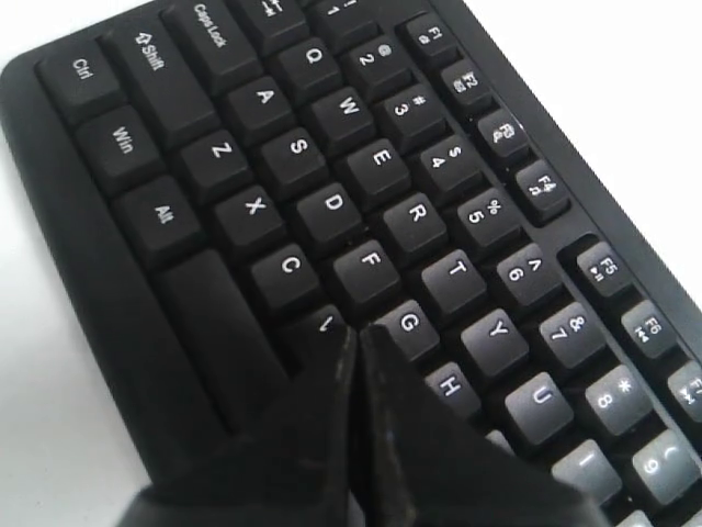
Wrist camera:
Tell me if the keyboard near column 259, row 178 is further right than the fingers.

No

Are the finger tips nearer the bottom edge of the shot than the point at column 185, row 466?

No.

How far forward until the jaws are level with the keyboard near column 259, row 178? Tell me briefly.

Around 4.7 centimetres forward.

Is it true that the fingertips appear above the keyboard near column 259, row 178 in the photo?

No.

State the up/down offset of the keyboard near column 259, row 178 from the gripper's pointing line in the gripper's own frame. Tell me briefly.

You need 3.7 centimetres up.

